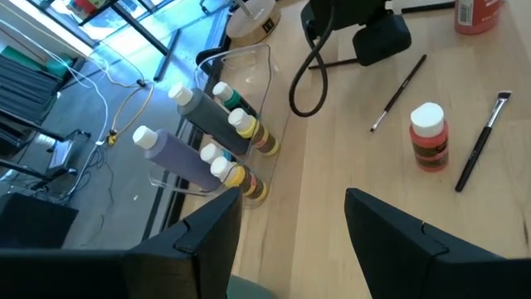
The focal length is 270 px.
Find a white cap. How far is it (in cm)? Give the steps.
Position in the image: (428, 115)
Edge pixels: (427, 102), (427, 137)
Size in pixels = 137 - 102 = 35 px
Actual size ≈ 3.3 cm
Distance = focal length · actual size / size in pixels = 270 · 3.3 / 35 = 25.5 cm
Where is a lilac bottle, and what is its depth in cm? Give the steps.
Position in the image: (168, 152)
Edge pixels: (170, 171), (185, 143)
Size in pixels = √((185 - 170)² + (171 - 143)²) = 32 px
Actual size ≈ 4.7 cm
Distance = focal length · actual size / size in pixels = 270 · 4.7 / 32 = 39.7 cm
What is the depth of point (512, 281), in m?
0.041
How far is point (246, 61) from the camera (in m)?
0.618
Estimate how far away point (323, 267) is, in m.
0.328
